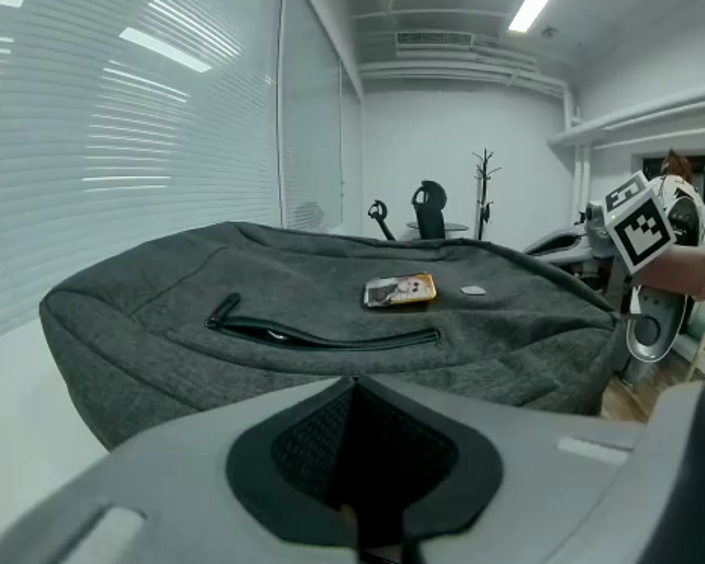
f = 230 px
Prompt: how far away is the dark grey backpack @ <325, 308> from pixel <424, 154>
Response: Around 337.1 cm

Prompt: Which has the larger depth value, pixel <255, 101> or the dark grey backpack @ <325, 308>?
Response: Pixel <255, 101>

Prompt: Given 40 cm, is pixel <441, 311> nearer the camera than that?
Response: Yes

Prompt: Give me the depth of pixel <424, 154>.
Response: Around 284.5 cm

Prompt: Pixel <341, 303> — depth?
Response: Around 21.7 cm

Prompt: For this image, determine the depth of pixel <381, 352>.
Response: Around 14.7 cm

